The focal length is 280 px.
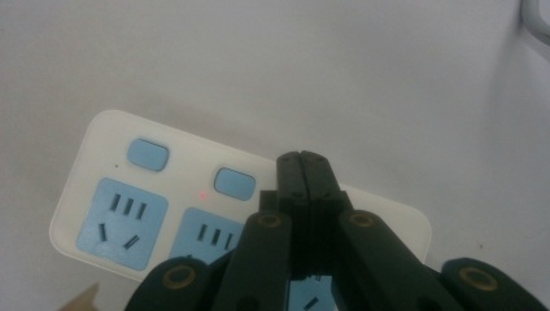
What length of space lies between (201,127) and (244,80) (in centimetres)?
3.6

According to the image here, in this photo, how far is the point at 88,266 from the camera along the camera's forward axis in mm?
153

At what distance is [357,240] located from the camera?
0.064 m

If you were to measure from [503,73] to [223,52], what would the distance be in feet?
0.529

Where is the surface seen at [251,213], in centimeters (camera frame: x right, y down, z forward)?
(-1.1, 2.6, 12.7)

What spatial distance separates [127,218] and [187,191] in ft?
0.096

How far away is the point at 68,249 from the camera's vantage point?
0.125 m

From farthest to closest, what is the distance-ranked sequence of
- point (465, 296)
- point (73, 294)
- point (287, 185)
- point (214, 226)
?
point (73, 294) → point (214, 226) → point (287, 185) → point (465, 296)

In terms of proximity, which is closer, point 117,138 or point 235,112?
point 117,138

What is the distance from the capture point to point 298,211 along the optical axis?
7.8cm

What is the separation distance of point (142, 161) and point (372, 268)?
0.110 meters

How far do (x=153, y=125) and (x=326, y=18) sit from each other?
0.371ft

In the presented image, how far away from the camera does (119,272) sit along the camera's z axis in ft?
0.409

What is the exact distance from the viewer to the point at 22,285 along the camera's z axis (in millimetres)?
153

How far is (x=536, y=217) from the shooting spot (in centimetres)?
15.5

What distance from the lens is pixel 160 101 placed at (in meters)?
0.160

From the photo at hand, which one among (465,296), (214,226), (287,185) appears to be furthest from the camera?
(214,226)

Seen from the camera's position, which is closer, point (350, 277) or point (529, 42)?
point (350, 277)

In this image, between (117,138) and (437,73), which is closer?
(117,138)

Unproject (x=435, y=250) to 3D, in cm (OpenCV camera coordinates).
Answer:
(8.8, 5.3, 15.4)

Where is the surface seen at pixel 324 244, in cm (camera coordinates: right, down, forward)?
(1.4, 2.5, 7.9)

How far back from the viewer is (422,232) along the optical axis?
0.127m

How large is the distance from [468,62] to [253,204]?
14.7cm
